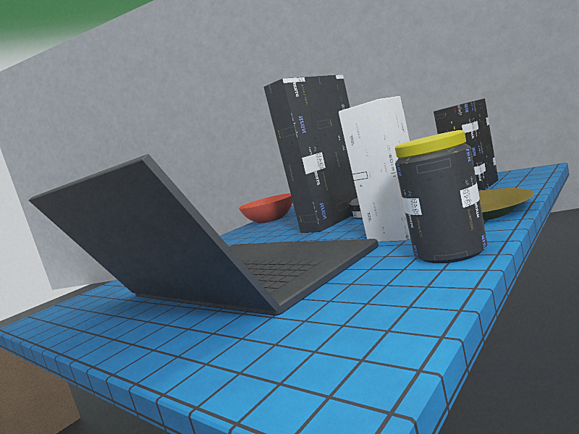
Which has the larger distance to the camera, the bowl @ [268, 209] or the laptop @ [183, 245]? Answer: the bowl
The jar @ [441, 197] or the spot at [49, 343]: which one is farther away from the camera? Answer: the spot at [49, 343]
The box @ [377, 165] — depth? Answer: 57.4 cm
How much more distant than the spot at [240, 337] is the spot at [388, 179]? Answer: 17.0 cm
Depth reading at the spot at [458, 198]? Answer: 43.3 cm
How much is the distance from the jar @ [441, 197] to the laptop @ [183, 245]? Answer: 28.0 cm
What's the z-distance of the spot at [237, 283] from the camera? Answer: 41.8 cm
How much is the distance from the box @ [377, 165] to the bowl @ [268, 209]? Answer: 46.9 cm
